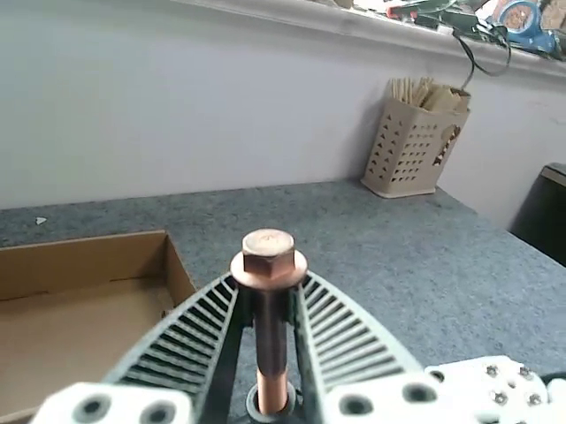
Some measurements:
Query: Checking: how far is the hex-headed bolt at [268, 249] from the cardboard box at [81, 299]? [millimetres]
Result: 301 mm
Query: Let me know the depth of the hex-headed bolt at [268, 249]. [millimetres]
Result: 112 mm
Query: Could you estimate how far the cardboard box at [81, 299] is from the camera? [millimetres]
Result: 350 mm
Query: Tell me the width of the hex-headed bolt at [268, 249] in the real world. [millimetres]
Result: 14 mm
